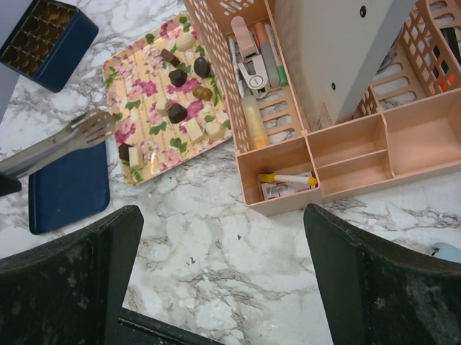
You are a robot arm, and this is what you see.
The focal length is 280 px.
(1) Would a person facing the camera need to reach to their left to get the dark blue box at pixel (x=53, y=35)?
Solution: No.
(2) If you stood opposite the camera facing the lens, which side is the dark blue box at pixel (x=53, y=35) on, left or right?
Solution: Right.
